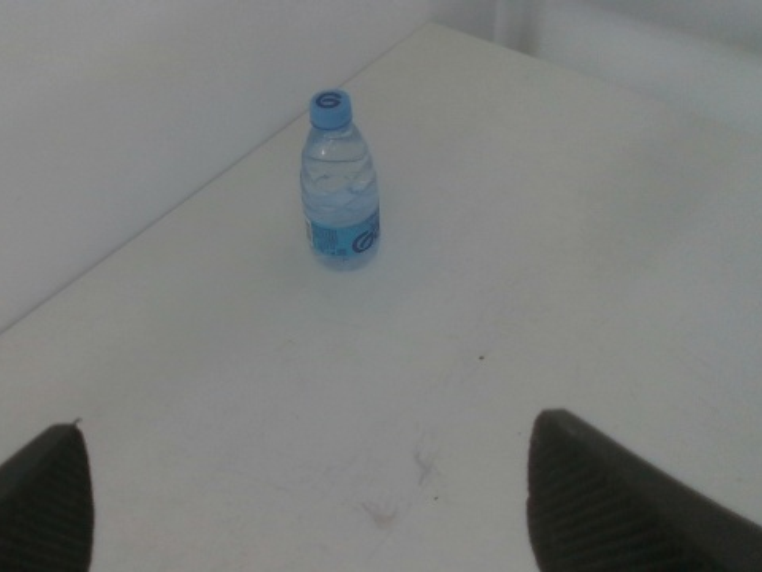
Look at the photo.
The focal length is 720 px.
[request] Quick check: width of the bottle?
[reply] 61 mm
